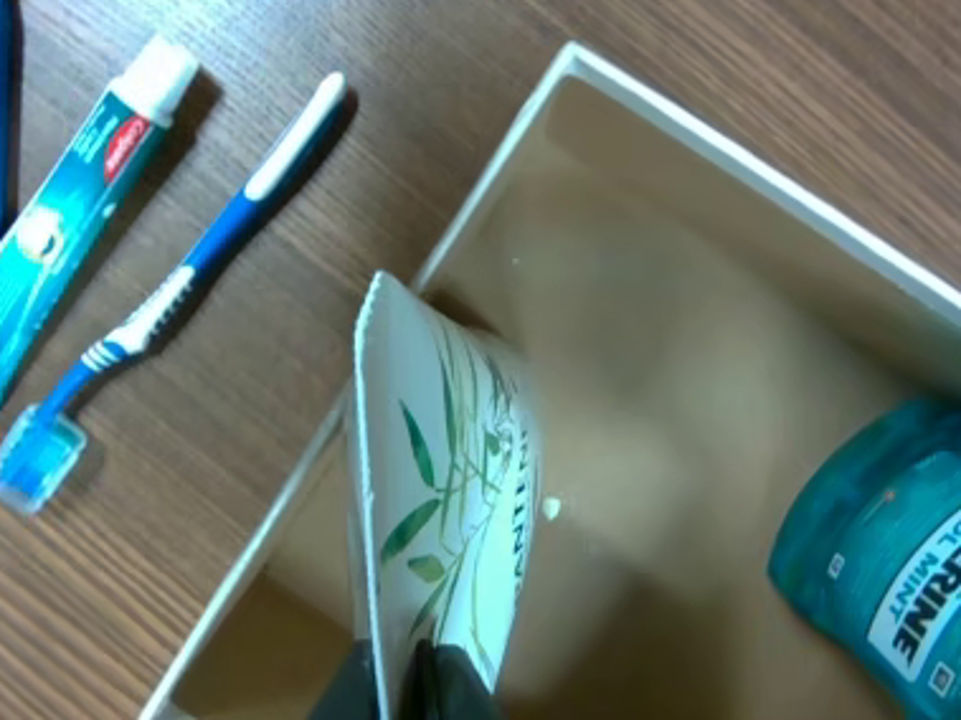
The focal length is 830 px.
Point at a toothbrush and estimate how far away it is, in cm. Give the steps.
Location: (41, 444)
Edges: (0, 501), (331, 74)
Size in pixels = √((331 − 0)² + (501 − 74)²) = 540 px
Physical size ≈ 18.6 cm
Depth = focal length × physical size / size in pixels = 830 × 18.6 / 540 = 28.6 cm
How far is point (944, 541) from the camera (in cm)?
19.6
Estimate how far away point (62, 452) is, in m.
0.288
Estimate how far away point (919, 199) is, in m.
0.262
